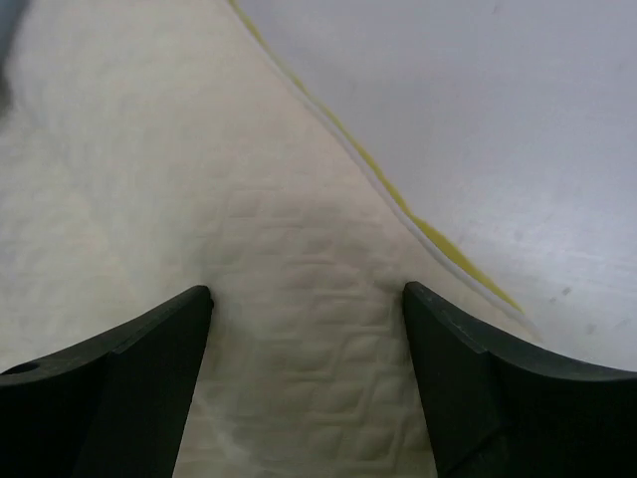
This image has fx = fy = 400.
Query: For this image, determine the depth of the pillow @ column 149, row 199.
Result: 16.3cm
Query: Checking: how far is the spot at column 458, row 351 from my camera right now?
Result: 9.1cm
Query: Can you estimate how far the pillow @ column 149, row 199 is from the spot at column 458, row 351?
Result: 13.3cm
